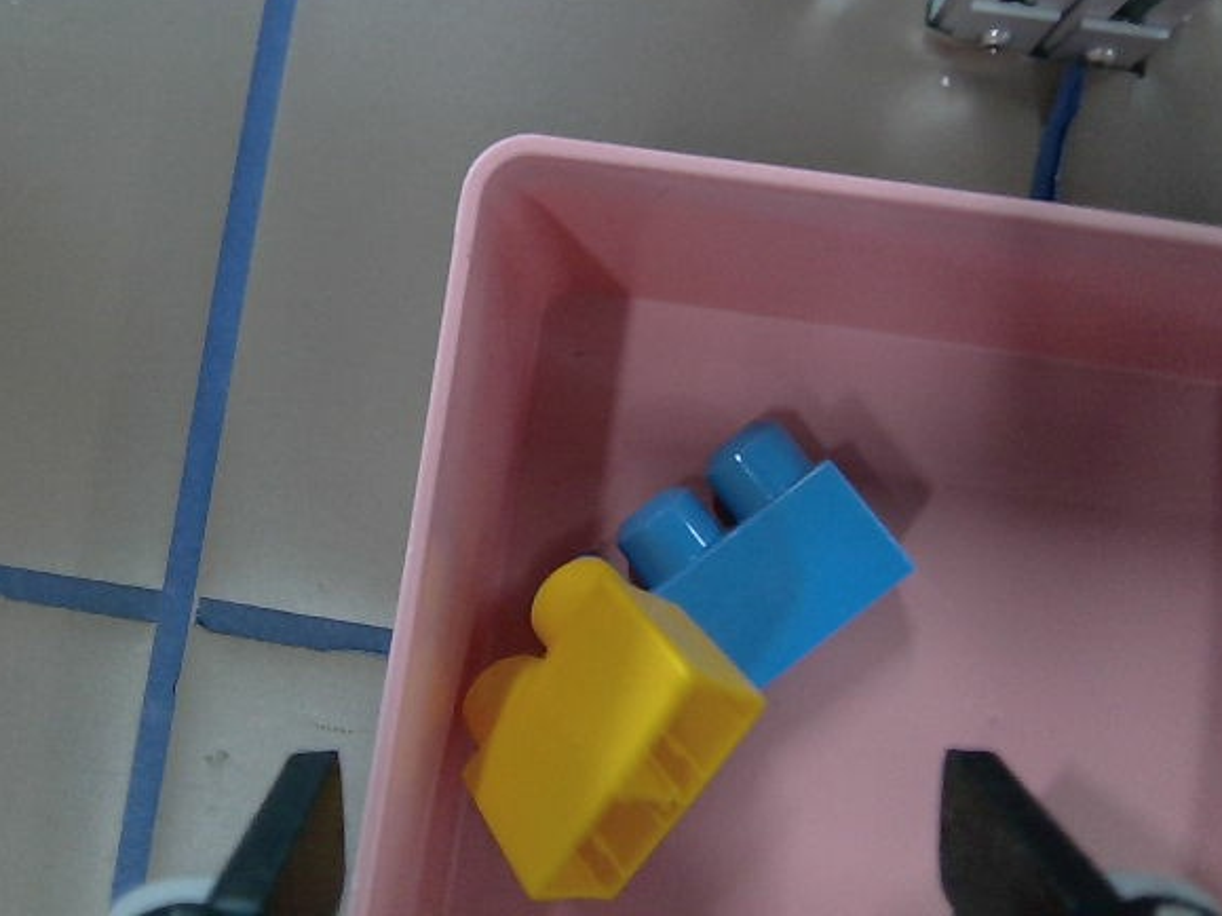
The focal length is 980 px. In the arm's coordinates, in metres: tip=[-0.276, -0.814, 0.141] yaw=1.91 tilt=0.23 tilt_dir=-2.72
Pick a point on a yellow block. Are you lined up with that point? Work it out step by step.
Yellow block: pixel (602, 735)
Going straight down, the gripper lands at: (638, 706)
Offset right in the image ≈ -0.008 m
Offset up in the image ≈ -0.008 m
Image right, in the arm's axes = (cos(yaw), sin(yaw)) = (cos(1.91), sin(1.91)) = (-0.333, 0.943)
Image up, in the arm's axes = (-sin(yaw), cos(yaw)) = (-0.943, -0.333)
Move = offset right × image right + offset up × image up = -0.008 × (-0.333, 0.943) + (-0.008) × (-0.943, -0.333) = (0.010, -0.005) m
Goal = tip + move = (-0.276, -0.814) + (0.010, -0.005) = (-0.266, -0.819) m
Distance to move = √(0.010² + (-0.005)²) = 0.011 m
Lined up (within 0.02 m)? 0.011 < 0.02, so yes
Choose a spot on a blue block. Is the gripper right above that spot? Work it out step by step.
Blue block: pixel (771, 583)
Going straight down, the gripper lands at: (638, 706)
Offset right in the image ≈ 0.038 m
Offset up in the image ≈ 0.023 m
Image right, in the arm's axes = (cos(yaw), sin(yaw)) = (cos(1.91), sin(1.91)) = (-0.333, 0.943)
Image up, in the arm's axes = (-sin(yaw), cos(yaw)) = (-0.943, -0.333)
Move = offset right × image right + offset up × image up = 0.038 × (-0.333, 0.943) + 0.023 × (-0.943, -0.333) = (-0.034, 0.028) m
Goal = tip + move = (-0.276, -0.814) + (-0.034, 0.028) = (-0.310, -0.786) m
Distance to move = √((-0.034)² + 0.028²) = 0.044 m
Lined up (within 0.02 m)? 0.044 ≥ 0.02, so no
